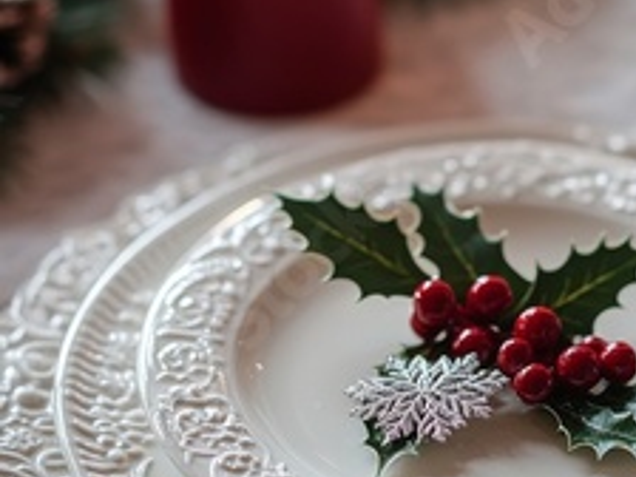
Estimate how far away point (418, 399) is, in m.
0.65
